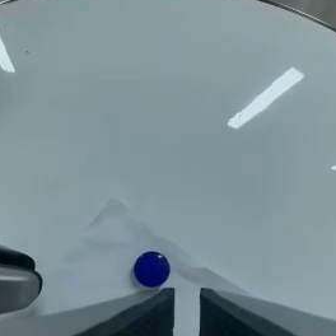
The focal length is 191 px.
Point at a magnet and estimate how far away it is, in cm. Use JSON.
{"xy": [152, 270], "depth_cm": 15.3}
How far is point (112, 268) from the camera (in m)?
0.155
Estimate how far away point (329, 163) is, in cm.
20.8
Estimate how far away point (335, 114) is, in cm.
23.2
